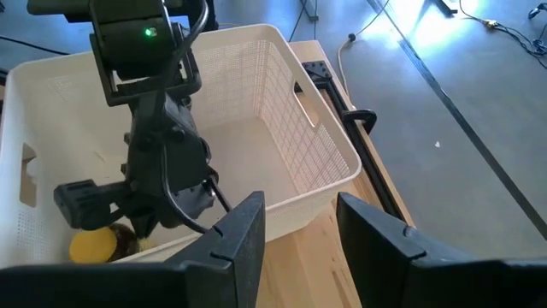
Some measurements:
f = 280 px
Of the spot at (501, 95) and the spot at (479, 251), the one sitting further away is the spot at (501, 95).
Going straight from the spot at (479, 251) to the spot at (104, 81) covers 1.8 m.
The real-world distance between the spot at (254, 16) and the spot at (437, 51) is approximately 1.5 m.
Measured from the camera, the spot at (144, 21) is 0.2 m away.
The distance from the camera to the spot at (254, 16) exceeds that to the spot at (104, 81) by 2.0 m.
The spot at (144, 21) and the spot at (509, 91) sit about 2.7 m from each other.
